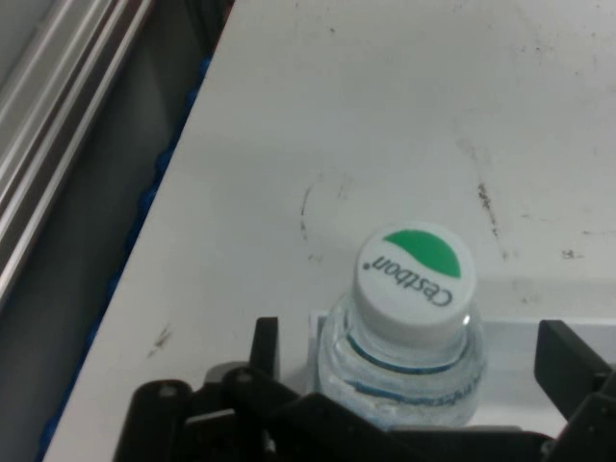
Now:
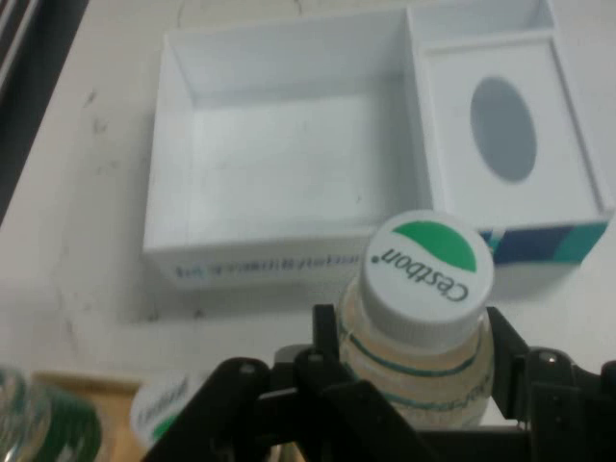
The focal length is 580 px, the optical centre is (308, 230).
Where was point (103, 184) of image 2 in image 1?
out of view
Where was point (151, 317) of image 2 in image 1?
out of view
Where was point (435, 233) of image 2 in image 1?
moved
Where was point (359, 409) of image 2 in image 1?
on the gripper
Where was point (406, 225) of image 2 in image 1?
moved
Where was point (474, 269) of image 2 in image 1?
moved
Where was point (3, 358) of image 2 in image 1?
out of view
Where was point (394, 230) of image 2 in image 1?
moved
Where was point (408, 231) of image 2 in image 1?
moved
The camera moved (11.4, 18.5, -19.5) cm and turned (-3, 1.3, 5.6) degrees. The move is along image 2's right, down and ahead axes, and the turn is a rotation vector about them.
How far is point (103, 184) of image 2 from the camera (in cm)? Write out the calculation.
Match in image 1: out of view, so can't triangulate
Depth by eye: about 50.4 cm
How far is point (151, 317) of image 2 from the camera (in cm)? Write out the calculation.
Match in image 1: out of view, so can't triangulate
Depth by eye: about 44.1 cm
